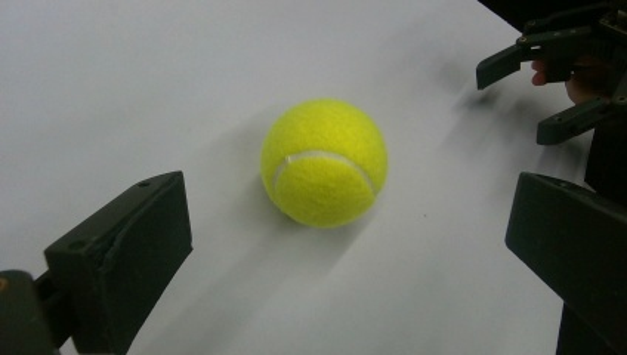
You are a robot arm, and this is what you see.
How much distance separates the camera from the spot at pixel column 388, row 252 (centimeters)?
I'd estimate 19.8 cm.
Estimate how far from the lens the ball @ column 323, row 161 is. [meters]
Roughly 0.140 m.
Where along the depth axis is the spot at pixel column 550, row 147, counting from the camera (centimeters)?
It's about 31.7 cm away.
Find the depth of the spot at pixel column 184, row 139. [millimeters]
It's 189 mm away.
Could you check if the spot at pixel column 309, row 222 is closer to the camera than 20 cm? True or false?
True.
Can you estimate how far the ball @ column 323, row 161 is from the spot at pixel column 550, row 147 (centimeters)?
I'd say 29.3 cm.
